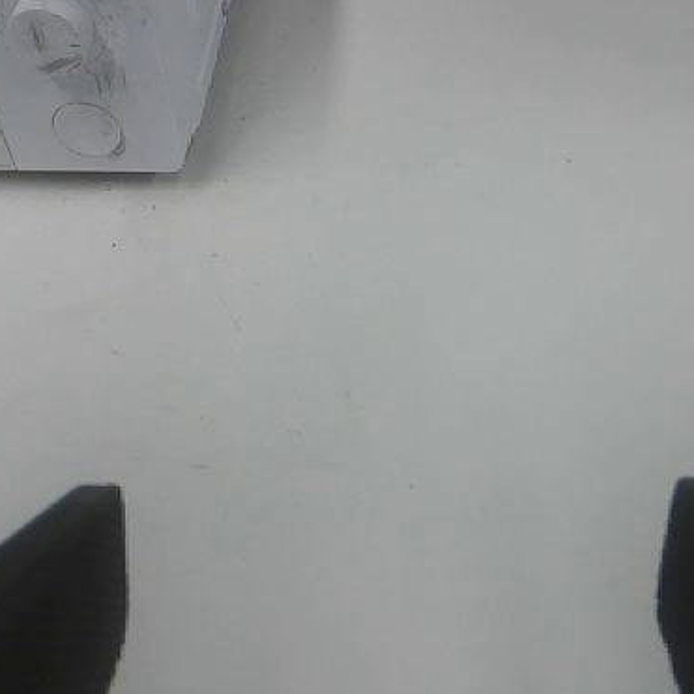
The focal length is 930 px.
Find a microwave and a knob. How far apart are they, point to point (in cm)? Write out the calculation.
Microwave: at (2, 32), depth ~ 45.6 cm
Knob: at (51, 25), depth ~ 43.3 cm
Gap across the image ~ 3.2 cm
Depth gap = 45.6 - 43.3 = 2.3 cm
Total distance = sqrt(gap across the image**2 + depth gap**2) = sqrt(3.2**2 + 2.3**2) = 3.9 cm
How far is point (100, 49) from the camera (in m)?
0.461
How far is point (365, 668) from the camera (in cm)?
35.9
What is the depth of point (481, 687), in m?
0.355
